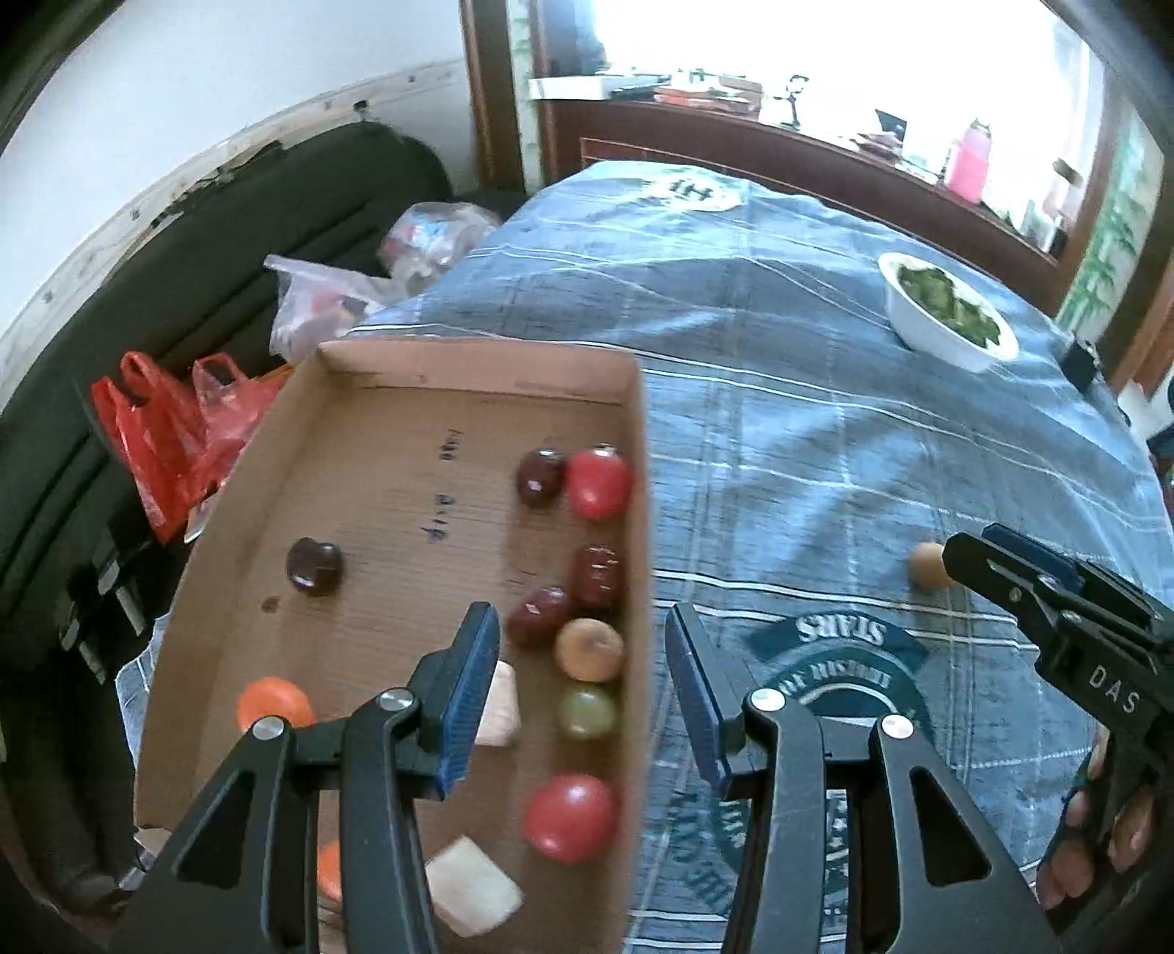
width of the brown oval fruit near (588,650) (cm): 2.6
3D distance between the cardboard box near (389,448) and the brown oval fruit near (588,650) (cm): 15.8
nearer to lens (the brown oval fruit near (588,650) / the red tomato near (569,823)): red tomato
